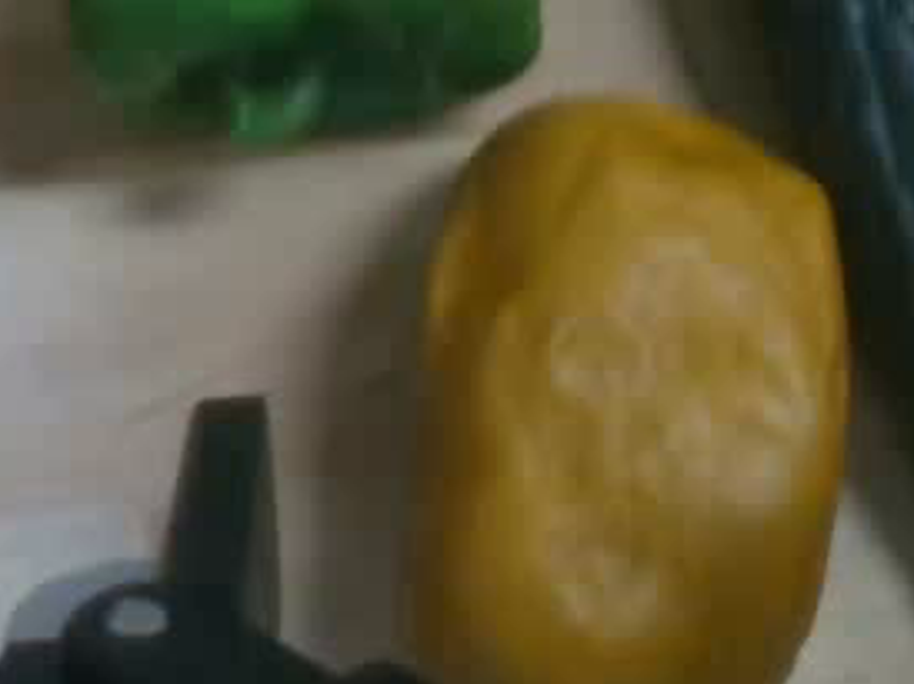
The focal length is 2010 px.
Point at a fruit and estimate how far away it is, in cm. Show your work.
Position in the image: (628, 418)
Opposite edges: (419, 430), (846, 443)
Size in pixels = sqrt((846 - 419)^2 + (443 - 430)^2) = 427 px
Real size ≈ 5.0 cm
Distance from the camera = focal length * real size / size in pixels = 2010 * 5.0 / 427 = 23.5 cm
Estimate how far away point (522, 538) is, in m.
0.228
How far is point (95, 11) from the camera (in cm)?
24.3
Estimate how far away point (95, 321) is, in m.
0.284
